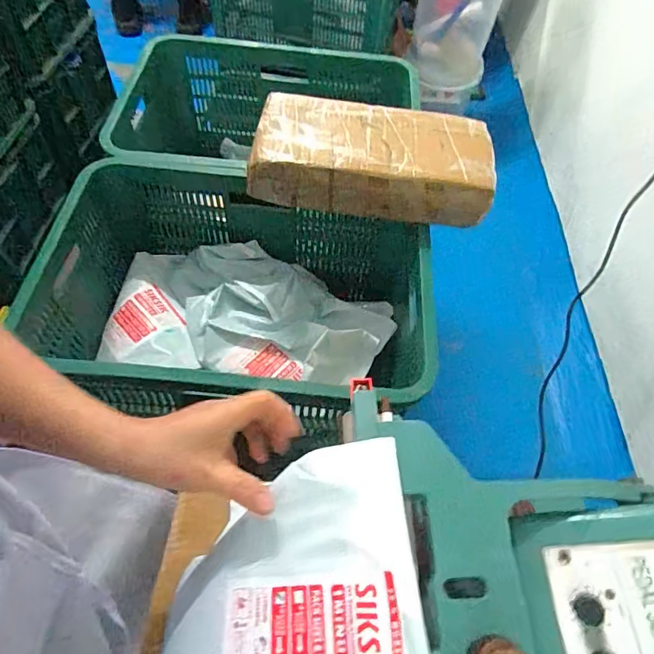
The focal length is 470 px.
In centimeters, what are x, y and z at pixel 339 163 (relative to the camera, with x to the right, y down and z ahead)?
(1.7, -22.0, 62.8)

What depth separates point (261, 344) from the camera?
75.0 cm

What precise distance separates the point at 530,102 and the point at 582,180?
438 mm

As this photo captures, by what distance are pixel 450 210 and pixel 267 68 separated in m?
0.539

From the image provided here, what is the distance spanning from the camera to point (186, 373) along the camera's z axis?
1.756 feet

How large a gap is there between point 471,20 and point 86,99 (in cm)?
109.5

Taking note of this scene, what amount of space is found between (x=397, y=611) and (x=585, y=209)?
1352 millimetres

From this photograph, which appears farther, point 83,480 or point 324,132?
point 324,132

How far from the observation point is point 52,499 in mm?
422

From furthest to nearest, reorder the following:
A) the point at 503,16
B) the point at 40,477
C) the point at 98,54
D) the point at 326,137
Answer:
the point at 503,16
the point at 98,54
the point at 326,137
the point at 40,477

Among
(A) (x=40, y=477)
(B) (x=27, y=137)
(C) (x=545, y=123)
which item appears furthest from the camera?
(C) (x=545, y=123)

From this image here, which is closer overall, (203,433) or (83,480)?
(203,433)

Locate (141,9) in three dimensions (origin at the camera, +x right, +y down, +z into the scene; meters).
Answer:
(-0.870, -1.487, 2.193)

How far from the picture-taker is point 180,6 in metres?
2.078

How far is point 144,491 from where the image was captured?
481 mm

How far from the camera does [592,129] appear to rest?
4.321 feet

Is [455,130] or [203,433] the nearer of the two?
[203,433]

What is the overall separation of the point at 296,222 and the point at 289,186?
164 millimetres

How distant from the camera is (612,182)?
4.046 feet

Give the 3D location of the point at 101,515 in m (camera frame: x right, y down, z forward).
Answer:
(-0.213, 0.178, 0.443)

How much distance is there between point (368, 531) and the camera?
1.020 ft

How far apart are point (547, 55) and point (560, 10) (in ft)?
0.538

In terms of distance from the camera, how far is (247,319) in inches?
30.61
